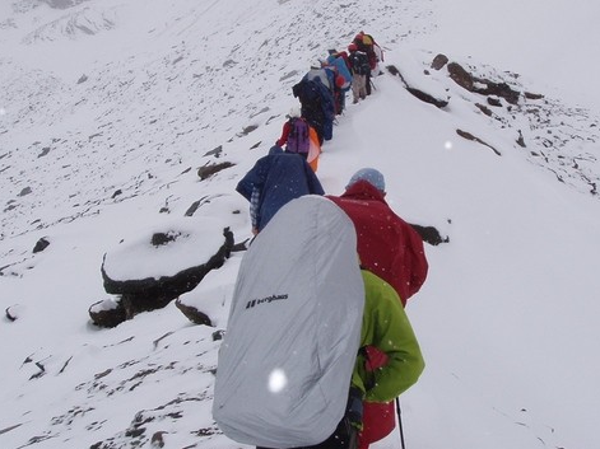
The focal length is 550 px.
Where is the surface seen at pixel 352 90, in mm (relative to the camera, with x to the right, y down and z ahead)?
(1278, -3259, 12968)

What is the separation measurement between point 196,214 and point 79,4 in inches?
2712

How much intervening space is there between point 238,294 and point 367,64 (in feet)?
36.4

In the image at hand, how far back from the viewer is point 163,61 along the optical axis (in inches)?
1326

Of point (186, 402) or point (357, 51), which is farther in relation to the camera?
point (357, 51)

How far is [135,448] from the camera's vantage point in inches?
173

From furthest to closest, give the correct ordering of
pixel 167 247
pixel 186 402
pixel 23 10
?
1. pixel 23 10
2. pixel 167 247
3. pixel 186 402

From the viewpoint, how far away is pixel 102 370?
643 centimetres

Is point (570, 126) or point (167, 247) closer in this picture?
point (167, 247)

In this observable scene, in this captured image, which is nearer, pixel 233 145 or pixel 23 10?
pixel 233 145

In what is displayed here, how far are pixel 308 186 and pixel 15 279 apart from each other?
801 cm

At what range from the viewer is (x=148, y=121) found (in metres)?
23.3

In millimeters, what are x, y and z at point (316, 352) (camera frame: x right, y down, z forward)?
(70, 493, 2186)

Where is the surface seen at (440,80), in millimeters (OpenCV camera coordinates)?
(3832, -3929, 14359)

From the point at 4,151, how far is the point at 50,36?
35927mm

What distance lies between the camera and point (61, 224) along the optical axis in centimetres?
1441

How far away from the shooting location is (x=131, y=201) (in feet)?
44.7

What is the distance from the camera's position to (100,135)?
24.3 metres

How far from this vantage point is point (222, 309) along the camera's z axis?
239 inches

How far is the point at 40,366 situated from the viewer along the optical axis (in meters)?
7.49

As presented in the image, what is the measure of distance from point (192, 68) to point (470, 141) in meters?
20.9

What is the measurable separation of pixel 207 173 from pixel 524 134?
8.28 m

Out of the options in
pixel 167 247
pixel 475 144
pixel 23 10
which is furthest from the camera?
pixel 23 10
